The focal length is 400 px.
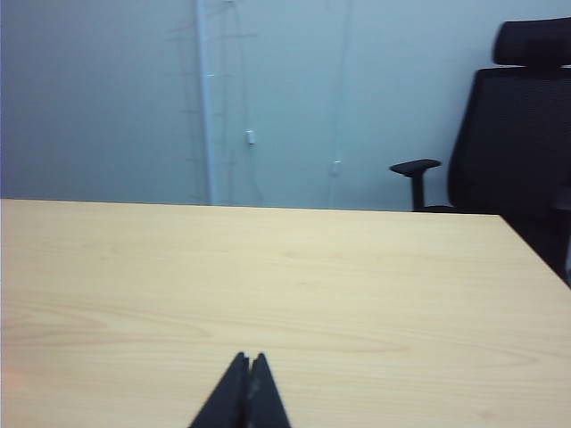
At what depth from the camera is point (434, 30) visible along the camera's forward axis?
1.615 meters

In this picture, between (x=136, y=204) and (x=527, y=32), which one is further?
(x=527, y=32)

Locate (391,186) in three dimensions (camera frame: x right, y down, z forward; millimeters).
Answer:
(456, -118, 1840)

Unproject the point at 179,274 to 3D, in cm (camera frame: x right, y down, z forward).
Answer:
(-14.2, 7.9, 51.9)

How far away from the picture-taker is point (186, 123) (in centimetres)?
188.7

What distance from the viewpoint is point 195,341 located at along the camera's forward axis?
394 mm

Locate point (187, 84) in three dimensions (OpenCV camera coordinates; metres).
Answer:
(-0.461, -0.577, 1.825)

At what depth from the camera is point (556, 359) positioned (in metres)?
0.364

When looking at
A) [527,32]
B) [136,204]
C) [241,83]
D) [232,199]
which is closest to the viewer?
[136,204]

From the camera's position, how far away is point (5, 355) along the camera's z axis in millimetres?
379

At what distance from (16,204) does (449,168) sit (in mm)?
1480

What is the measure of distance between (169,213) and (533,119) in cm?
126.8

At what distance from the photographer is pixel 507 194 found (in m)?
1.440

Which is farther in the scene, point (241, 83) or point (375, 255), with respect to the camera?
point (241, 83)

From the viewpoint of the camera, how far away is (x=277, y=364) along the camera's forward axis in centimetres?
36.3

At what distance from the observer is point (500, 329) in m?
0.406

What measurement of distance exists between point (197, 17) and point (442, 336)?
5.638 feet

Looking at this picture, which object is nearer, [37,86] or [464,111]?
[464,111]

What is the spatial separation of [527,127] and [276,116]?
98.1 centimetres

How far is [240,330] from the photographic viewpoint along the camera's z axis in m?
0.410

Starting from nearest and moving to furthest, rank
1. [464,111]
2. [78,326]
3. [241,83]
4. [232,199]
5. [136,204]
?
[78,326]
[136,204]
[464,111]
[241,83]
[232,199]

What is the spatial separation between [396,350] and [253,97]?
1.583 meters

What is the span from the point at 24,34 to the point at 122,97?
52.2 centimetres
